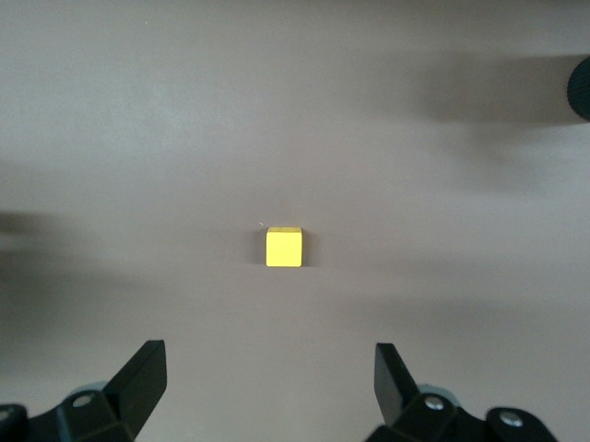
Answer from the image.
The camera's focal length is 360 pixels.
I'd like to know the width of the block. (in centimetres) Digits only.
4.9
